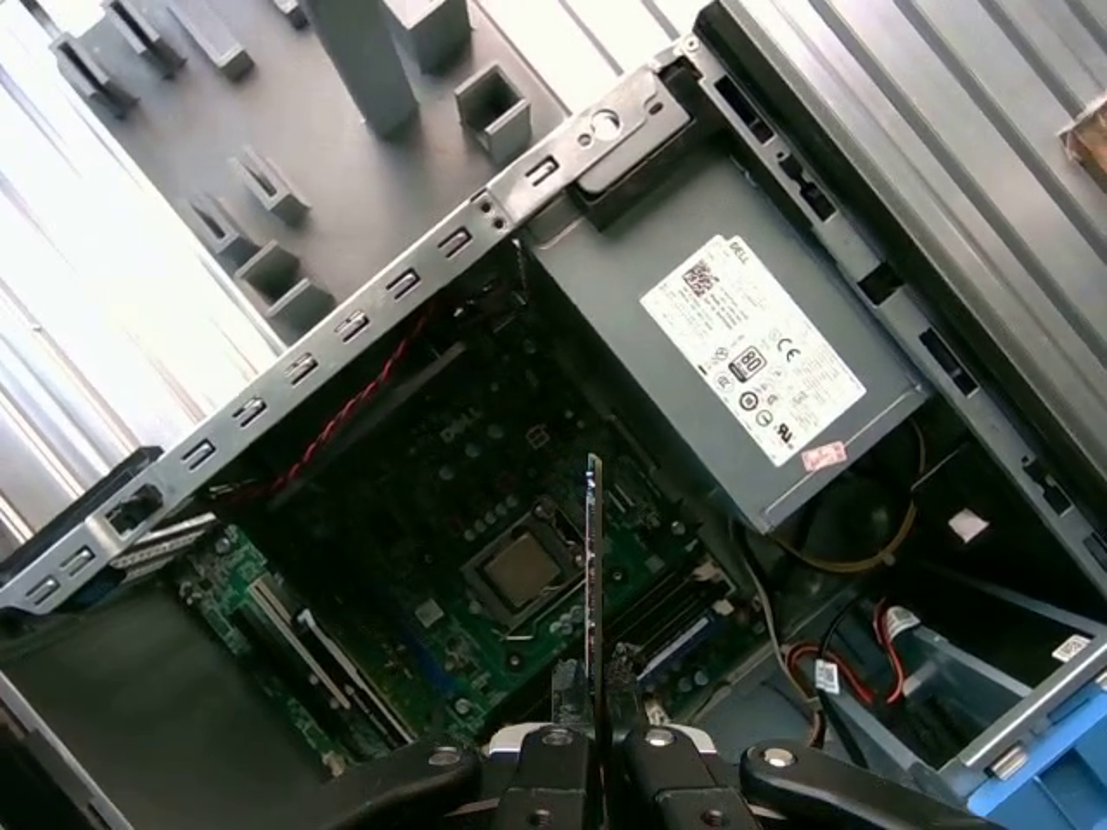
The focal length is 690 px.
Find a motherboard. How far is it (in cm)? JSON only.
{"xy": [428, 552], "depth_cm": 38.2}
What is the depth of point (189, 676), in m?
0.345
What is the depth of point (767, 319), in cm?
24.3
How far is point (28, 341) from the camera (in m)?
0.392
